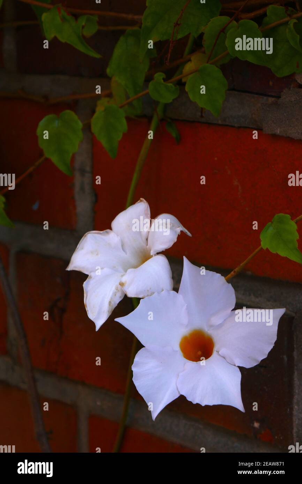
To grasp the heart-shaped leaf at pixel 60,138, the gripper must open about 2.9 cm.
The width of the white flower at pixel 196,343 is 9.7 cm.
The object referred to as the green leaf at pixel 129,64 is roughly 5.3 cm long.
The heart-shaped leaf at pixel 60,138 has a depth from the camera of 56.0 cm.
